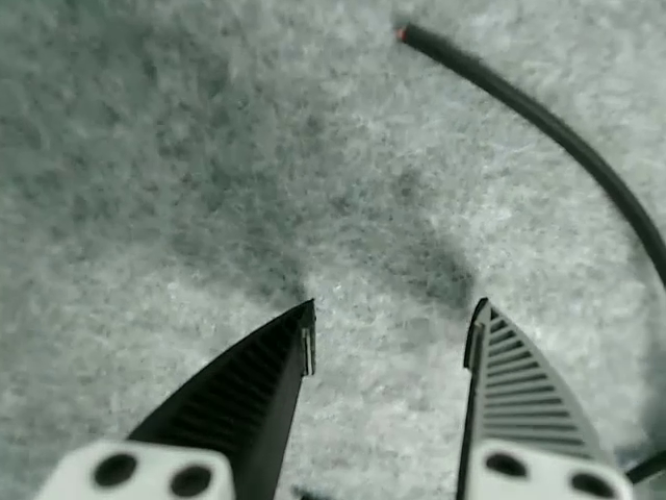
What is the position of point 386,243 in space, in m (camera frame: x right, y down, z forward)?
(0.014, -0.002, 0.119)

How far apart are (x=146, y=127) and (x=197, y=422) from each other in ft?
0.22

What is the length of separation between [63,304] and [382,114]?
9.5cm

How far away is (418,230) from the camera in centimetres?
11.8

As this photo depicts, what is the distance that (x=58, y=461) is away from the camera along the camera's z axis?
0.462 ft

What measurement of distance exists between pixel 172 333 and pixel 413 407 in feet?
0.23

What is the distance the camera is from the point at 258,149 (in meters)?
0.11

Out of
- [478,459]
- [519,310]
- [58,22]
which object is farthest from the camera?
[519,310]

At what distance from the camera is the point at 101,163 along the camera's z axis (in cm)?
11.3

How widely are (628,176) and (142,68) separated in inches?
4.58

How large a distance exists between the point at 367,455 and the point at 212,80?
4.37 inches

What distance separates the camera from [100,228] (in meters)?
0.12

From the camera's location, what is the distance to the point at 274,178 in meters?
0.11

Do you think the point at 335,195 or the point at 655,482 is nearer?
the point at 335,195

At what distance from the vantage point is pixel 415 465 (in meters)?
0.14

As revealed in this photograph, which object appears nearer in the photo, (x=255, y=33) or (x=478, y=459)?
(x=478, y=459)

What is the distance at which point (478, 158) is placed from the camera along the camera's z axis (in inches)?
4.42

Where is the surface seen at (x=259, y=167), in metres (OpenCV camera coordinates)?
(-0.018, -0.020, 0.113)

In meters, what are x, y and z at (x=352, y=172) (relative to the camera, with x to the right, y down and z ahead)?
(0.005, -0.019, 0.113)

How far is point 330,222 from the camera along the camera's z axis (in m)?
0.12

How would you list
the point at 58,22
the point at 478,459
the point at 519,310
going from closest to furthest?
the point at 478,459 < the point at 58,22 < the point at 519,310
